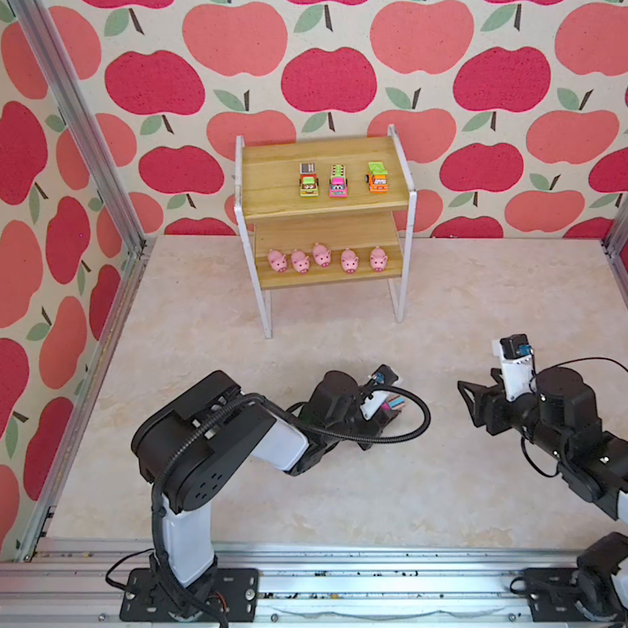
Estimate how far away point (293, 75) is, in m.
0.97
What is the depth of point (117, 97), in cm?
98.2
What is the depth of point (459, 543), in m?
0.81
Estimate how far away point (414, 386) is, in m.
0.99
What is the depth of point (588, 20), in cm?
88.2
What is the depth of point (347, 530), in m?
0.82
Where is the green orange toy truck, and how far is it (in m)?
(377, 179), 0.832 m
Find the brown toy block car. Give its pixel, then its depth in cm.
(309, 182), 82.1 cm
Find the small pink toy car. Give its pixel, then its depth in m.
(338, 189), 0.824 m
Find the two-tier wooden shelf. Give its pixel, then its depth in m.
(312, 216), 0.816 m
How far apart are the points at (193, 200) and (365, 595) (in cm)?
89.5
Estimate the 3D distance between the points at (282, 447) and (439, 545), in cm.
34.8
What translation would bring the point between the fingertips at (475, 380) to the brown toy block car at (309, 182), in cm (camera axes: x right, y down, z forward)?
-27.4, -32.7, -0.6
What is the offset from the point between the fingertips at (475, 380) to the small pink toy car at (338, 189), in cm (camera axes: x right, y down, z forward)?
-22.6, -31.6, -0.4
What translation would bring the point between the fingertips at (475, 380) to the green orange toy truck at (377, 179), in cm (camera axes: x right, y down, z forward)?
-16.3, -33.4, 0.4
